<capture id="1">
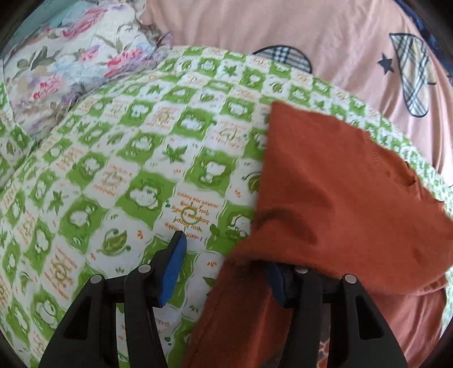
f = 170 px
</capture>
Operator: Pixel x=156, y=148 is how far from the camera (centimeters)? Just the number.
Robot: 16.3
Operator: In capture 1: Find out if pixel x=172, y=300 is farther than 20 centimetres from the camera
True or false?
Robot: False
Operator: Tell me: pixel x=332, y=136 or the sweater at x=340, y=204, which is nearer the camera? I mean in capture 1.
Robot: sweater at x=340, y=204
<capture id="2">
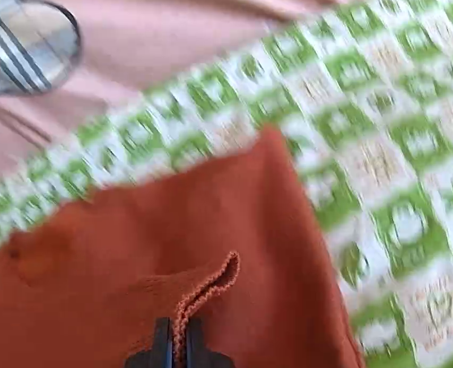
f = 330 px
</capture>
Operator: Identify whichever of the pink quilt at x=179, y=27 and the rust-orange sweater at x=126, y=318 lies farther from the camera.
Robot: pink quilt
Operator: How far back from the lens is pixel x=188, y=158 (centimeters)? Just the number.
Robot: 28.6
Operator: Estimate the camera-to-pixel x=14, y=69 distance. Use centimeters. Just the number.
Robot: 27.2
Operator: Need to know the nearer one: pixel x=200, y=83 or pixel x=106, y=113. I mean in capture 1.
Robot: pixel x=106, y=113
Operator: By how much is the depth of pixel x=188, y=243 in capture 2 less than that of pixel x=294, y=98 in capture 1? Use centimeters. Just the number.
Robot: 4.3
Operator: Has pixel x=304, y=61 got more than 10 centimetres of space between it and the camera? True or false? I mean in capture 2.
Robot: True
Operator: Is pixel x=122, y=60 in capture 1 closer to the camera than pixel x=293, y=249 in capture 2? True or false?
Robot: False
